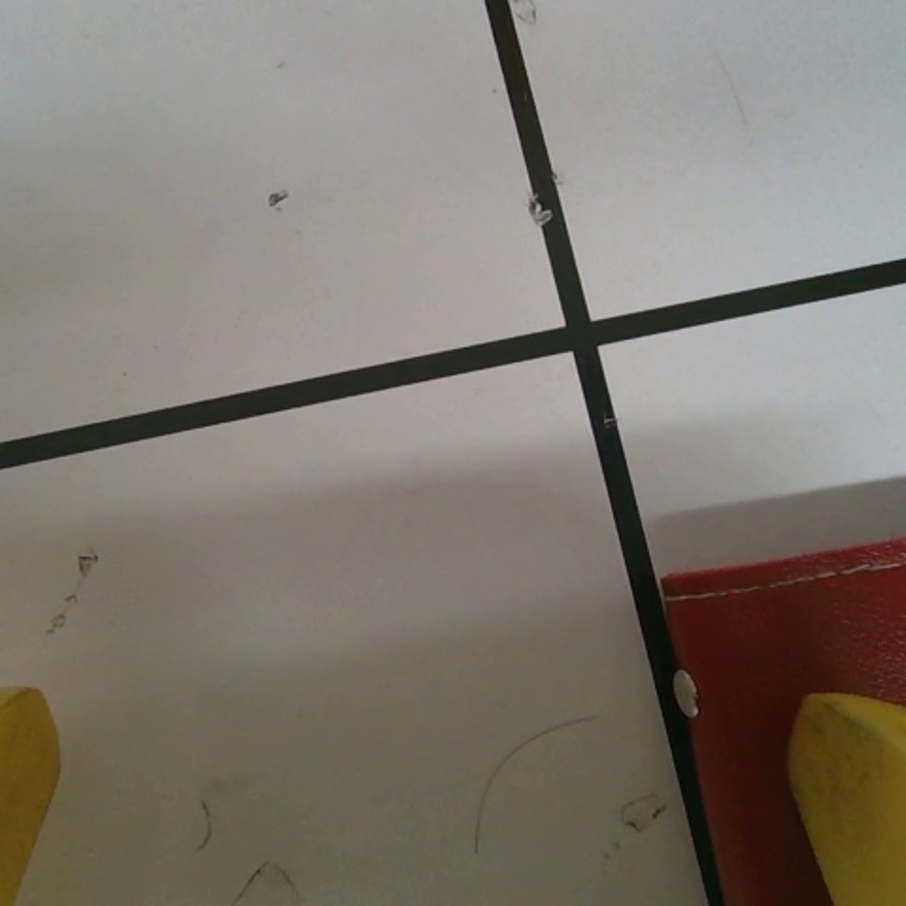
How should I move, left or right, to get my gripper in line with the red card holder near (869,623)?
Right
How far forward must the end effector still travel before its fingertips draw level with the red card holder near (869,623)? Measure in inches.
About 0.4in
